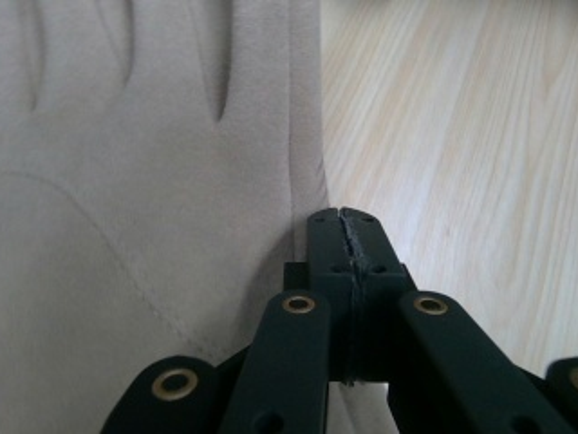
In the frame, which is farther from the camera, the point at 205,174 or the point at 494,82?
the point at 494,82

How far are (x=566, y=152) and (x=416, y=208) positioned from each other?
82 mm

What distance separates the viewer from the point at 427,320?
0.065 m

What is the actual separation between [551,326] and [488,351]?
10.1 centimetres

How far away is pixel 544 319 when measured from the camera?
0.134m

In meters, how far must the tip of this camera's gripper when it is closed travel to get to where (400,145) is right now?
0.055

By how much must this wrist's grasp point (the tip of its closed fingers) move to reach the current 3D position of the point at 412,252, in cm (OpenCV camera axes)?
(2.8, 0.4, 1.9)

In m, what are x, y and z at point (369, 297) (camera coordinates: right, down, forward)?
(0.016, 0.016, 0.077)

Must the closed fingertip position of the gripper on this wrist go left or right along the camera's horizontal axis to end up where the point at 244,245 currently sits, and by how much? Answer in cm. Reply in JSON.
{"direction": "left", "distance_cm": 2.6}

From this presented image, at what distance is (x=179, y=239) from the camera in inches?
3.87

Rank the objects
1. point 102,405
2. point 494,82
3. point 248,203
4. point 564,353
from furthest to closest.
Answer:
point 494,82 > point 564,353 > point 248,203 > point 102,405

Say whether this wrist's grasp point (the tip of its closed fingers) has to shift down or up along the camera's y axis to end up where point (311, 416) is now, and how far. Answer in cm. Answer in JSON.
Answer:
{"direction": "down", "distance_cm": 1.7}

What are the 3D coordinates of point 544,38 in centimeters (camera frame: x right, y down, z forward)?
(12.6, -8.8, 18.6)

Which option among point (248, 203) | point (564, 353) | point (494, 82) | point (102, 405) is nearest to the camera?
point (102, 405)

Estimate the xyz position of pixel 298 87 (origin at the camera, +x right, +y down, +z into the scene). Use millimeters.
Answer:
(3, -44, 133)

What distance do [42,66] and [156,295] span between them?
71 mm

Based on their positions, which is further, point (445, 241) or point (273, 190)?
point (445, 241)

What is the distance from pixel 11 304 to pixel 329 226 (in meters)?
0.072

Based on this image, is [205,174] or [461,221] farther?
[461,221]

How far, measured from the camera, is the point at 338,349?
0.079 metres

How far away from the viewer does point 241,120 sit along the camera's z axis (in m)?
0.119

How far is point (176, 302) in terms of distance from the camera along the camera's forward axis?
93 millimetres

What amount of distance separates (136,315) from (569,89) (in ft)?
0.673

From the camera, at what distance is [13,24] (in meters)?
0.111

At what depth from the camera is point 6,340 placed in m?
0.083

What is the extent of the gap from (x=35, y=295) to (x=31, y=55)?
67 millimetres

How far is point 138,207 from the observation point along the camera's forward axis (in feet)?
0.323
